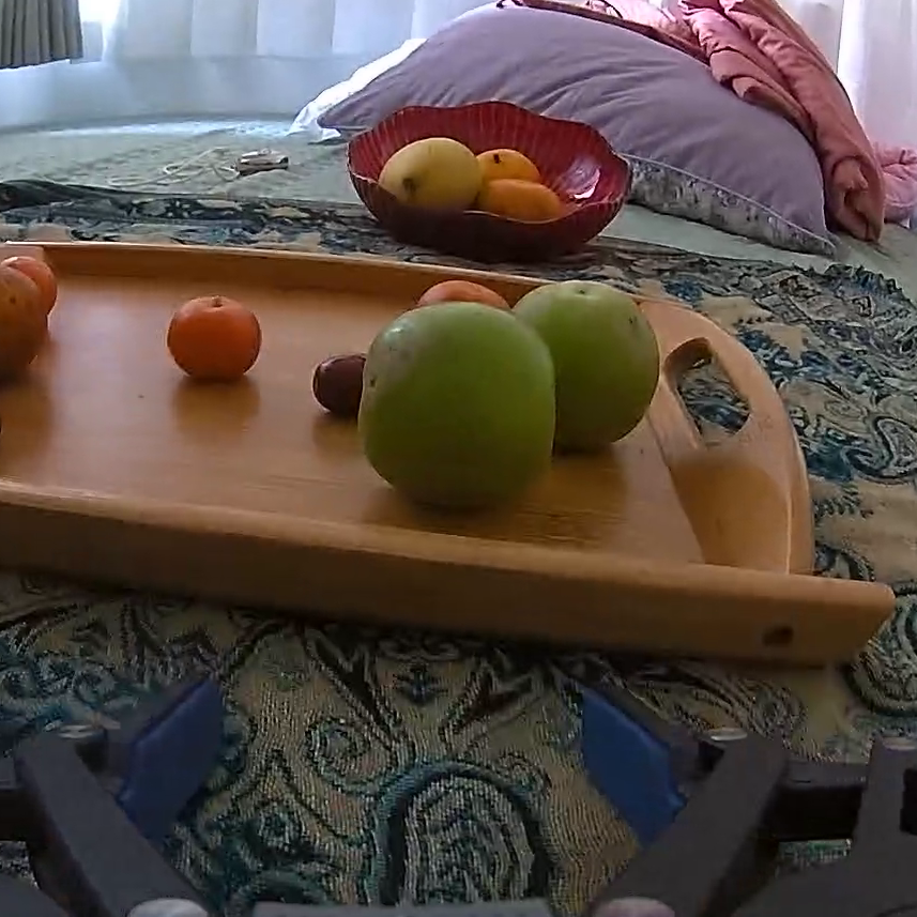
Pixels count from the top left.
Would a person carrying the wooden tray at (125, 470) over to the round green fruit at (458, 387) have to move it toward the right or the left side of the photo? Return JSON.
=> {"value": "right"}
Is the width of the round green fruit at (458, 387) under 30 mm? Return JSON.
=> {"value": false}
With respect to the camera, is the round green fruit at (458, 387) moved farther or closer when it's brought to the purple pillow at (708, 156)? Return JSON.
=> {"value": "farther"}
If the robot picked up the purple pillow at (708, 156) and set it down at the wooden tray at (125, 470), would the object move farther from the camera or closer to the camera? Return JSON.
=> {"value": "closer"}
